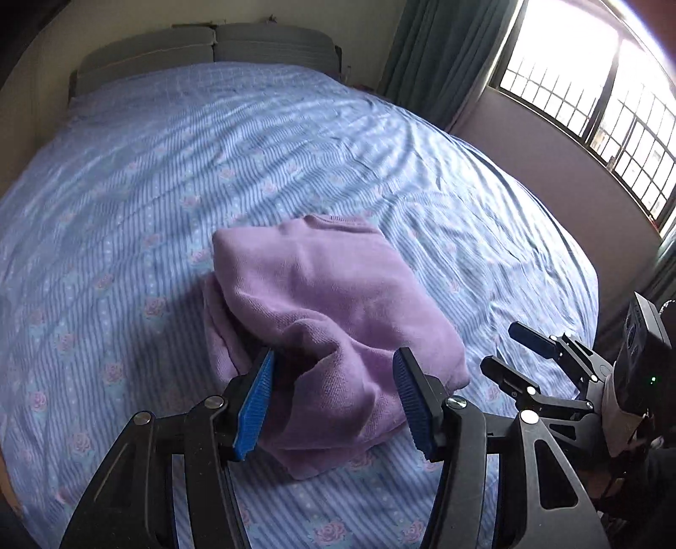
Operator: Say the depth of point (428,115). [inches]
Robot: 62.9 inches
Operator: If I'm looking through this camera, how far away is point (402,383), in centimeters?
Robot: 10.0 centimeters
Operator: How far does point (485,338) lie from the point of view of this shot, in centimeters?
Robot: 25.7 centimeters
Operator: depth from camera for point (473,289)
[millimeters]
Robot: 299 millimeters
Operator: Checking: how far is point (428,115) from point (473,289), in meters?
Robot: 1.937 meters
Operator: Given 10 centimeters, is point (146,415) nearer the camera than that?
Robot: yes
